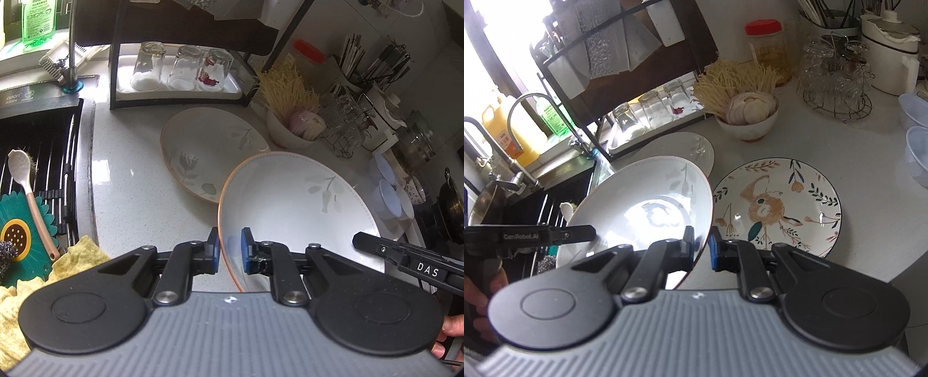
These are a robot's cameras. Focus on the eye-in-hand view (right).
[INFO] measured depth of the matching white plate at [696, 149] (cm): 40.7
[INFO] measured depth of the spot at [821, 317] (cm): 4.1
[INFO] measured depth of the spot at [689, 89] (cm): 48.6
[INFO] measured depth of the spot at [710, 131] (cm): 45.4
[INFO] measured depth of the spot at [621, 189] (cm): 21.6
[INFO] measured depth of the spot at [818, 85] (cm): 33.5
